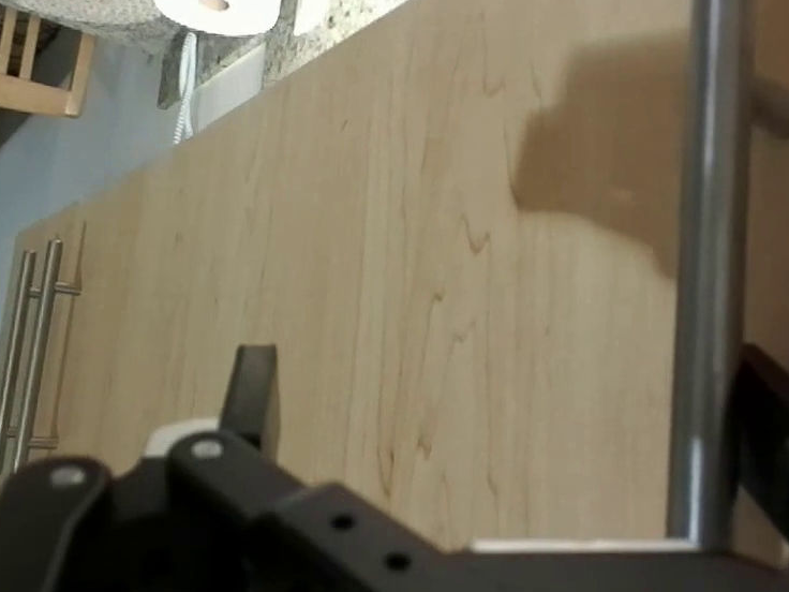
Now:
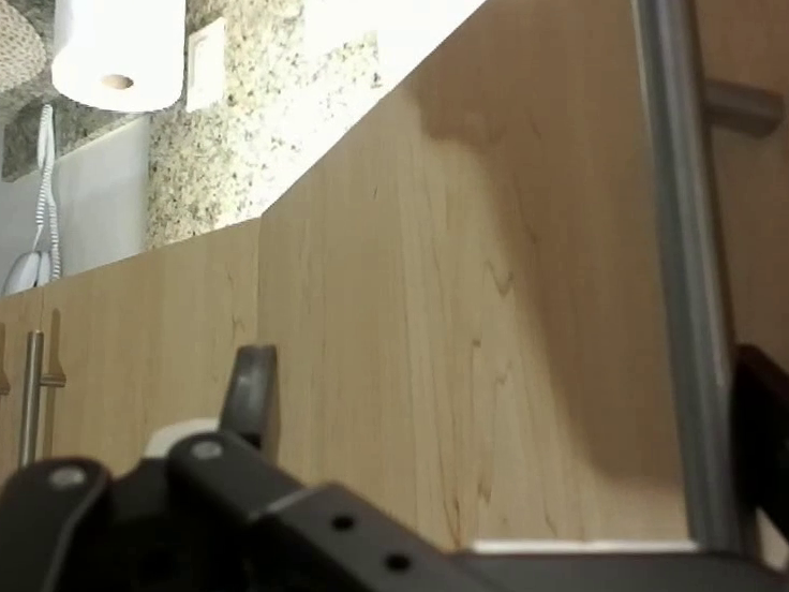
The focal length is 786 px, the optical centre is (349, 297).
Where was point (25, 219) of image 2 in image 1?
[170, 144]
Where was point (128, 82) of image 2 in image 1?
[224, 3]
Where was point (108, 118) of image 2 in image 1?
[233, 44]
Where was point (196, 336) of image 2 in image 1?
[155, 250]
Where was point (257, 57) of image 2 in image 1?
out of view
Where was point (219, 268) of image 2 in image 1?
[176, 182]
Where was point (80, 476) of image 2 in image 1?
on the gripper
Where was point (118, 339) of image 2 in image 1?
[112, 251]
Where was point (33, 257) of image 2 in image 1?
hidden
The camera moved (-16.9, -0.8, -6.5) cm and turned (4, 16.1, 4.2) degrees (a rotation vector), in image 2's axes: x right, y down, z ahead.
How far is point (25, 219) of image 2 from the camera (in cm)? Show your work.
In image 1: (170, 144)
Lens distortion: small
Corrected for the turn = (170, 144) rotated by (-4, -16.1, -4.2) degrees = (-92, 210)
Shift in x = -92 − 25 = -117 px
Pixels from centre = -92 − 349 = -441 px
Depth = (focal length × move right − pixels from centre × move ahead) / shift = (786 × (-16.9) − (-441) × (-6.5)) / (-117) = (-13283.4 − 2866.5) / (-117) = -16149.9 / (-117) = 138.0 cm
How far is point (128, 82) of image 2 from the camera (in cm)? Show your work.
In image 1: (224, 3)
Lens distortion: small
Corrected for the turn = (224, 3) rotated by (-4, -16.1, -4.2) degrees = (-35, 59)
Shift in x = -35 − 128 = -163 px
Pixels from centre = -35 − 349 = -384 px
Depth = (focal length × move right − pixels from centre × move ahead) / shift = (786 × (-16.9) − (-384) × (-6.5)) / (-163) = (-13283.4 − 2496) / (-163) = -15779.4 / (-163) = 96.8 cm
